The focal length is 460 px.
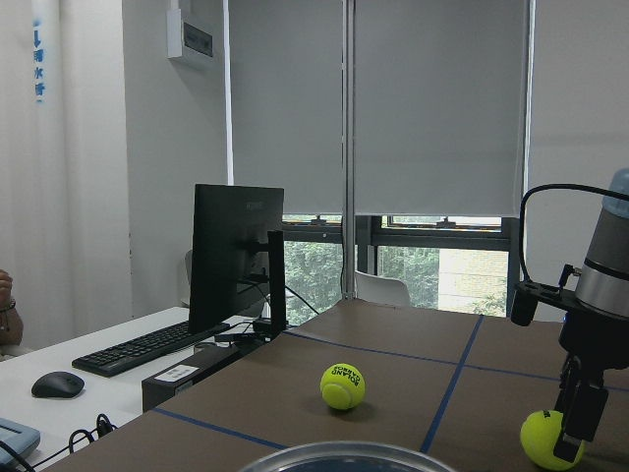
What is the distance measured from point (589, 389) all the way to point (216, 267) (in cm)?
74.8

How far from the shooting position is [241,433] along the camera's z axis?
62.7cm

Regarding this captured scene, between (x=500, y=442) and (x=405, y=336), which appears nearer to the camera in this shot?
(x=500, y=442)

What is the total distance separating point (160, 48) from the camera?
2.304 meters

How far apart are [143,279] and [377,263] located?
1373 millimetres

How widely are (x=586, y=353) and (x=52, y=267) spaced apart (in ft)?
7.814

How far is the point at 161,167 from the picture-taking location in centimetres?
235.3

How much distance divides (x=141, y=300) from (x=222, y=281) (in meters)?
1.407

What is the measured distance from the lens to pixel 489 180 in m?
2.369

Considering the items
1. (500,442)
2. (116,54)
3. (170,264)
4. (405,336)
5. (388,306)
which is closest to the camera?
(500,442)

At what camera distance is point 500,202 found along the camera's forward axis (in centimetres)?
236.0

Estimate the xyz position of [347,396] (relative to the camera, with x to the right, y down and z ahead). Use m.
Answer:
(0.048, 0.234, 0.673)

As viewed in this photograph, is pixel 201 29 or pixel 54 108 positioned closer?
pixel 54 108

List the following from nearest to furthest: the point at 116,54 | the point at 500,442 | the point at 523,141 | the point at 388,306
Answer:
the point at 500,442 → the point at 388,306 → the point at 116,54 → the point at 523,141

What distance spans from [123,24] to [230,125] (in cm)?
89.1

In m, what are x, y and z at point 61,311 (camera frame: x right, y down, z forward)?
(-1.286, 0.372, 2.314)

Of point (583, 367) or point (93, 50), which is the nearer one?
point (583, 367)

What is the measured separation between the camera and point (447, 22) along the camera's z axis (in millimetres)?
2363

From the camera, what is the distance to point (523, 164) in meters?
2.291

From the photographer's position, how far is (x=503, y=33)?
226.8 cm

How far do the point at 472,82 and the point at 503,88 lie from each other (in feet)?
0.521

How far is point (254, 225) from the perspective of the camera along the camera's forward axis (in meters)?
1.191

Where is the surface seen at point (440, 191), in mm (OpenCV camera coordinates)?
(682, -252, 2466)
